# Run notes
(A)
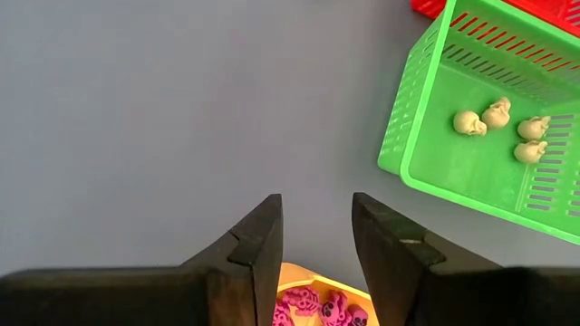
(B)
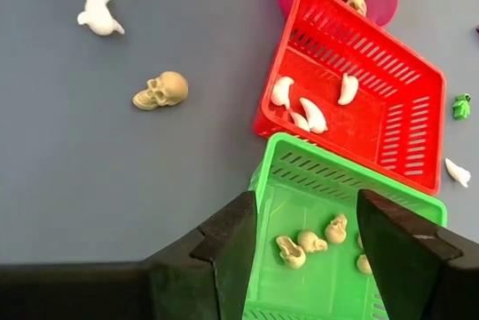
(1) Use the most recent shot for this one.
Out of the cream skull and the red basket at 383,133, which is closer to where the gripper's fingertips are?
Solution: cream skull
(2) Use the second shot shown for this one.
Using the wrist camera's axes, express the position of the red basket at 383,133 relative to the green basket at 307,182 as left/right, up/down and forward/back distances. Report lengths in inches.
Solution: 3.1 to the right; 1.6 up; 2.5 forward
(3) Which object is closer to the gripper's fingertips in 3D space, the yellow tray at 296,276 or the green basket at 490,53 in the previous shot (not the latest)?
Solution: yellow tray
